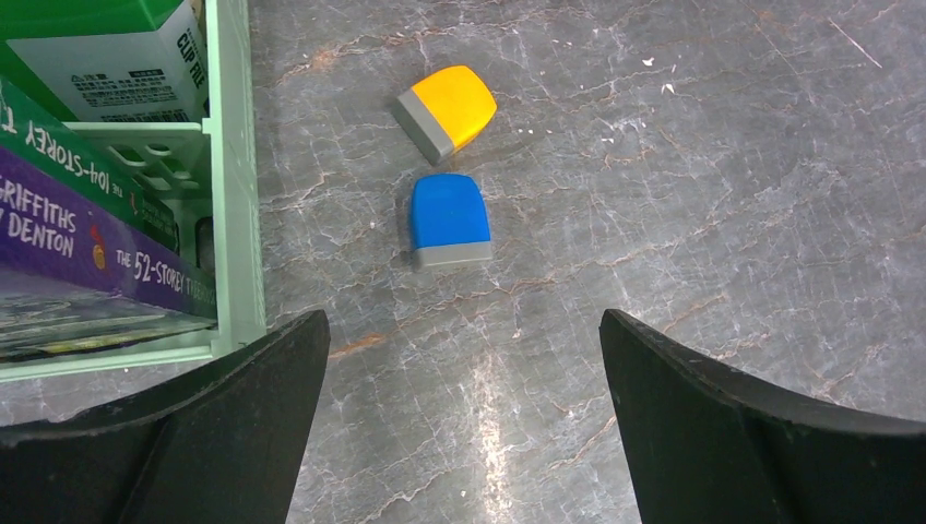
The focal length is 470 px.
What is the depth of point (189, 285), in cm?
17.3
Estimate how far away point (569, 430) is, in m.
0.283
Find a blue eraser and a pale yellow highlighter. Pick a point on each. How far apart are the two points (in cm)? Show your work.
Blue eraser: at (451, 237), depth ≈ 25.9 cm
Pale yellow highlighter: at (444, 109), depth ≈ 27.1 cm
Difference across the image ≈ 7.4 cm
Depth difference = 27.1 - 25.9 = 1.2 cm
Straight-line distance = √(difference across the image² + depth difference²) = √(7.4² + 1.2²) = 7.5 cm
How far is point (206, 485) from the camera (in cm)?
8.0
